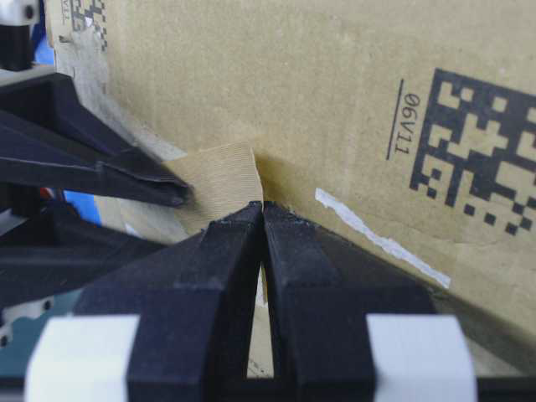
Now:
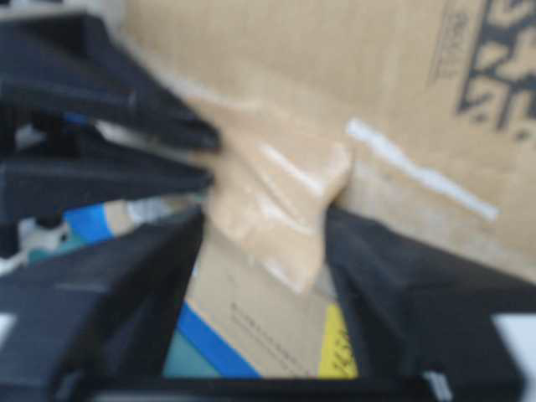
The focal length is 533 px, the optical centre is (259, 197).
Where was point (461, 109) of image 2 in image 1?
[415, 183]
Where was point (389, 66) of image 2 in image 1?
[354, 137]
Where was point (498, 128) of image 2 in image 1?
[447, 203]
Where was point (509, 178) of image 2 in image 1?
[459, 251]
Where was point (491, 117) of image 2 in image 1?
[440, 192]
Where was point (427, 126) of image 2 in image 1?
[387, 195]
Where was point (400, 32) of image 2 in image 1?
[363, 107]
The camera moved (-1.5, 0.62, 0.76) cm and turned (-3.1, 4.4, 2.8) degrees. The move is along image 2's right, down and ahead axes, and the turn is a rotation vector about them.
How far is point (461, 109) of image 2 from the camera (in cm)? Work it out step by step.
Same point in image 1: (415, 183)
Lens distortion: small
With the camera's turn undone = (415, 183) rotated by (3.1, -4.4, -2.8) degrees = (370, 148)
Shift in x = 370 - 461 = -91 px
Pixels from centre = 370 - 259 = 111 px
Depth = (focal length * move right - pixels from centre * move ahead) / shift = (533 * (-1.5) - 111 * 0.76) / (-91) = (-799.5 - 84.36) / (-91) = -883.86 / (-91) = 9.7 cm
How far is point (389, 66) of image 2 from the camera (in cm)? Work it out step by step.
Same point in image 1: (354, 137)
Lens distortion: small
With the camera's turn undone = (354, 137) rotated by (3.1, -4.4, -2.8) degrees = (309, 105)
Shift in x = 309 - 389 = -80 px
Pixels from centre = 309 - 259 = 50 px
Depth = (focal length * move right - pixels from centre * move ahead) / shift = (533 * (-1.5) - 50 * 0.76) / (-80) = (-799.5 - 38) / (-80) = -837.5 / (-80) = 10.5 cm
